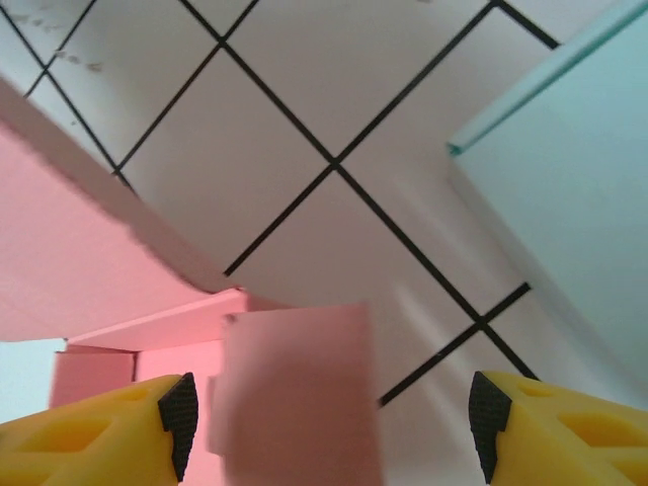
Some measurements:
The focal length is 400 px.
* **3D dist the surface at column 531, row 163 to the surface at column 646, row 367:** 70 mm
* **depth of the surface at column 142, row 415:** 71 mm
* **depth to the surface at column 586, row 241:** 123 mm
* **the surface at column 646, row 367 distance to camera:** 117 mm
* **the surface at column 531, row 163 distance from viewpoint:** 130 mm
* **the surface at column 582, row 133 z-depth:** 125 mm
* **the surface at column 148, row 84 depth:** 239 mm
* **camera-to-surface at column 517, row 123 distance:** 131 mm
